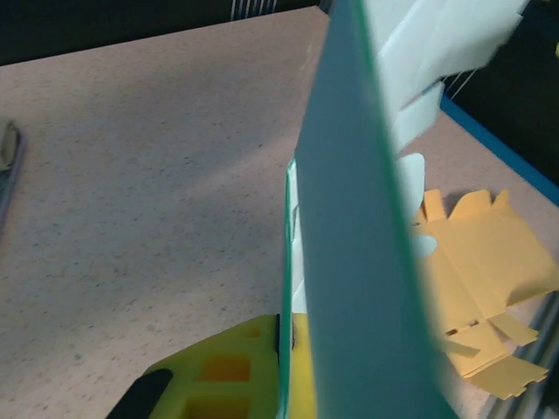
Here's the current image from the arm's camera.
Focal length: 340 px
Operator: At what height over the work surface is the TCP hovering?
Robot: About 266 mm.
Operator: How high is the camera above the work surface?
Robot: About 359 mm.
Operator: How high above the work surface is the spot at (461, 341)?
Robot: About 21 mm.
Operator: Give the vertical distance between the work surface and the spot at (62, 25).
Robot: About 38 mm.
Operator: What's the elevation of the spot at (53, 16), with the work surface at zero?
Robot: About 52 mm.
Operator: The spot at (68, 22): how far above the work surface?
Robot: About 40 mm.
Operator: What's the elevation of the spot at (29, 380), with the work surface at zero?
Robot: About 0 mm.
